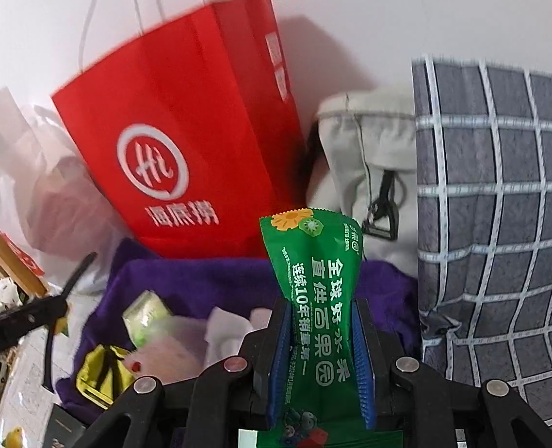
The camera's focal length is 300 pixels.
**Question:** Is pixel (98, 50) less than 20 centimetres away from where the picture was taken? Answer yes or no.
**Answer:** No.

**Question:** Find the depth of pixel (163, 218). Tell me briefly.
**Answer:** From the viewpoint of this photo, pixel (163, 218) is 32.4 centimetres away.

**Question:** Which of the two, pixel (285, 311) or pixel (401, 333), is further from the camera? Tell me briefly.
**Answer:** Of pixel (285, 311) and pixel (401, 333), the camera is farther from pixel (401, 333).

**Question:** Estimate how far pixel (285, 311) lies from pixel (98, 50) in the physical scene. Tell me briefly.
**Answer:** Going straight from pixel (98, 50) to pixel (285, 311) covers 43.2 centimetres.

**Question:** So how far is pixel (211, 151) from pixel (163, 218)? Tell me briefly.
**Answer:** Measured point to point, pixel (211, 151) and pixel (163, 218) are 11.9 centimetres apart.

